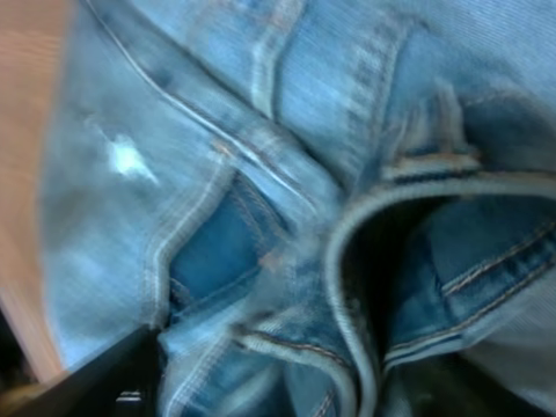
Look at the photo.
Which is farther from the spot the photo was taken from, the spot at (14, 191) or the spot at (404, 247)?
The spot at (14, 191).
I'm wondering how far the spot at (491, 275) is from the spot at (14, 191).
58.2 cm.
So how far away from us is the spot at (422, 65) in this picture?
10.8 cm.
